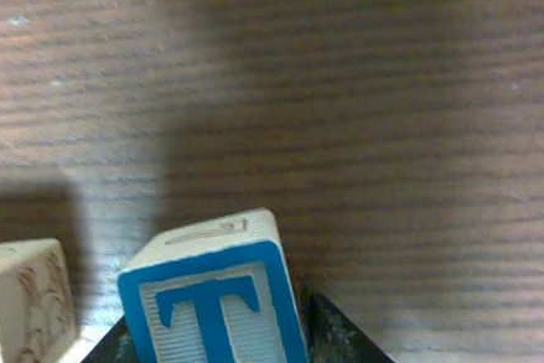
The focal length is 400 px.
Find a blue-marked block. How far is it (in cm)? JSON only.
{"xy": [206, 295], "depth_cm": 7.4}
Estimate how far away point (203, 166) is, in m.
0.098
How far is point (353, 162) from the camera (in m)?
0.095
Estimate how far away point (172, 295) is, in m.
0.075
